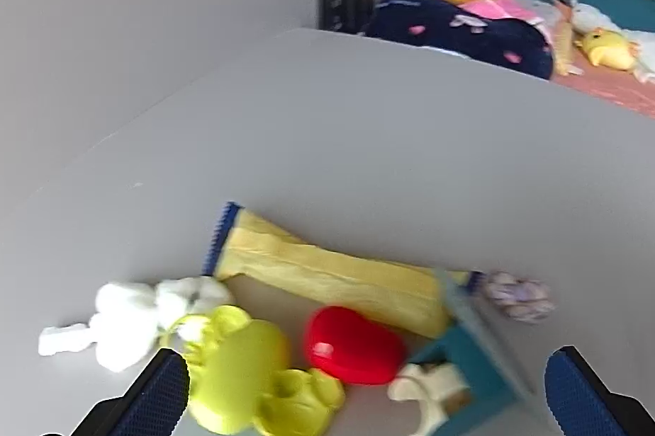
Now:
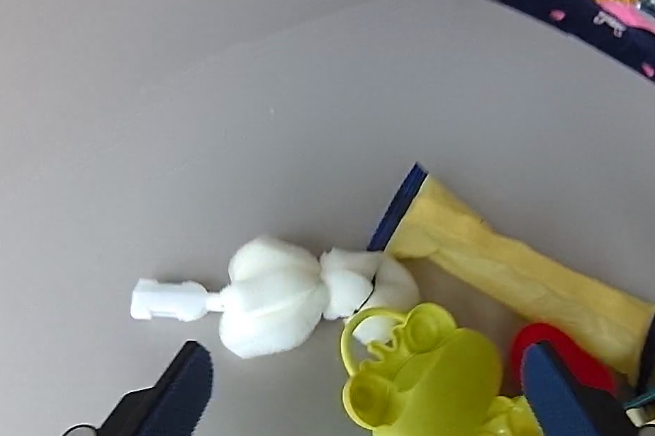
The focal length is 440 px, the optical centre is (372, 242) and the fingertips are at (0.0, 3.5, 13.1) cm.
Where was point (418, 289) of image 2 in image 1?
[233, 298]
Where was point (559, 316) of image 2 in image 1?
[351, 298]
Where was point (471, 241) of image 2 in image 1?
[269, 253]
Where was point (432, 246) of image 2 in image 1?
[241, 263]
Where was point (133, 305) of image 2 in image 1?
[40, 346]
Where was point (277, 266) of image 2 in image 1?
[123, 299]
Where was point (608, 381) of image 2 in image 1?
[402, 345]
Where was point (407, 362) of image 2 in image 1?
[215, 352]
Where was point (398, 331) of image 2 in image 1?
[206, 330]
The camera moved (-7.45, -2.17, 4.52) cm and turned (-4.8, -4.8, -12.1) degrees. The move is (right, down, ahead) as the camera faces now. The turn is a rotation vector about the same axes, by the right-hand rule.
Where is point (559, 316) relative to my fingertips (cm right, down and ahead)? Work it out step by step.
In image 1: (351, 298)
Lens distortion: too large to triangulate
Depth ≈ 17.2 cm
Right of the camera ≈ 7.9 cm
Down from the camera ≈ 3.1 cm
Offset = (right, down, depth) − fingertips = (7.9, 3.1, 17.2) − (0.0, 3.5, 13.1) = (7.9, -0.4, 4.1) cm
If I closed now, would that point be between the fingertips? no
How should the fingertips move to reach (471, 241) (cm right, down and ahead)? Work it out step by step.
In image 1: (269, 253)
Lens distortion: small
Without the rotation = (269, 253) rotated by (4.8, 4.8, 12.1) degrees = (311, 199)
Shift in x = 311 − 471 = -160 px
Pixels from centre = 311 − 372 = -61 px
Depth = (focal length × move right − pixels from centre × move ahead) ÷ shift = (440 × (-7.45) − (-61) × 4.52) ÷ (-160) = (-3278 − (-275.72)) ÷ (-160) = -3002.28 ÷ (-160) = 18.8 cm
Right of the camera = (x − centre x) × depth ÷ focal length = (471 − 372) × 18.8 ÷ 440 = 4.2 cm
Down from the camera = (y − centre y) × depth ÷ focal length = (241 − 242) × 18.8 ÷ 440 = 0.0 cm
Offset = (right, down, depth) − fingertips = (4.2, 0.0, 18.8) − (0.0, 3.5, 13.1) = (4.2, -3.5, 5.7) cm
If I closed now, would that point be between the fingertips? no
